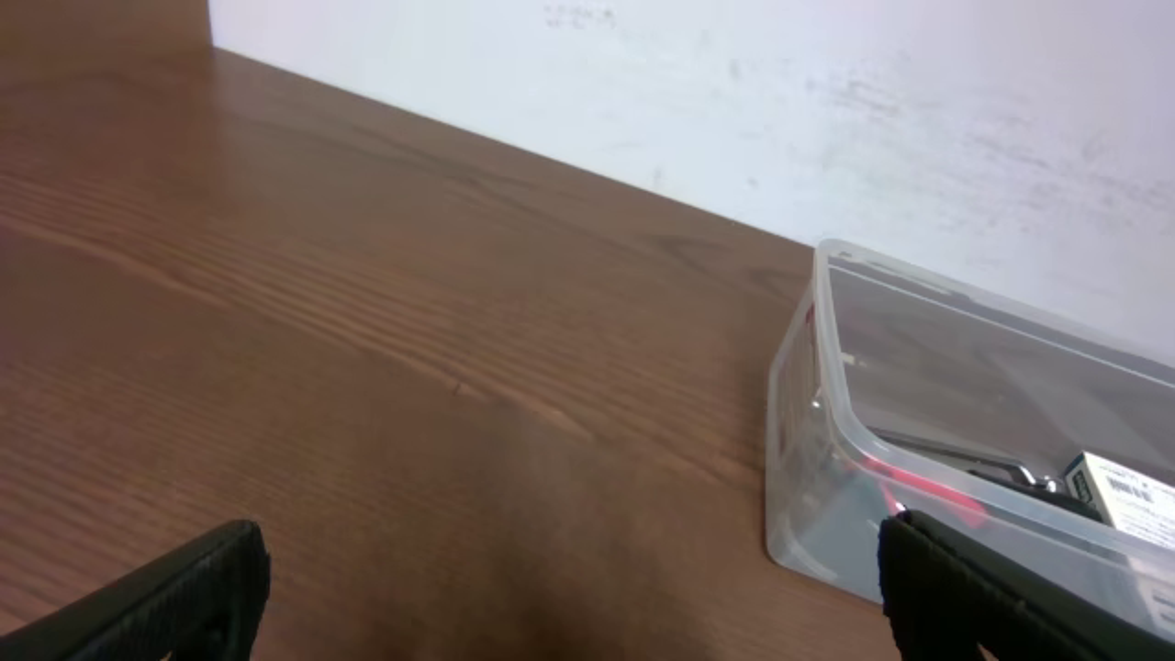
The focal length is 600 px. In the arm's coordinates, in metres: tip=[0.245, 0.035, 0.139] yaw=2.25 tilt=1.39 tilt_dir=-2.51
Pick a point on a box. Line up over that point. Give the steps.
Box: pixel (920, 358)
Where the gripper would land: below the picture
Offset right in the picture ≈ 0.246 m
Offset up in the picture ≈ 0.243 m
Picture right, in the arm's axes = (cos(yaw), sin(yaw)) = (cos(2.25), sin(2.25)) = (-0.628, 0.778)
Picture up, in the arm's axes = (-sin(yaw), cos(yaw)) = (-0.778, -0.628)
Move = offset right × picture right + offset up × picture up = 0.246 × (-0.628, 0.778) + 0.243 × (-0.778, -0.628) = (-0.344, 0.039) m
Target = tip + move = (0.245, 0.035) + (-0.344, 0.039) = (-0.099, 0.074) m
Distance to move = √((-0.344)² + 0.039²) = 0.346 m
Lined up before the move (within 0.02 m)? 0.346 ≥ 0.02, so no
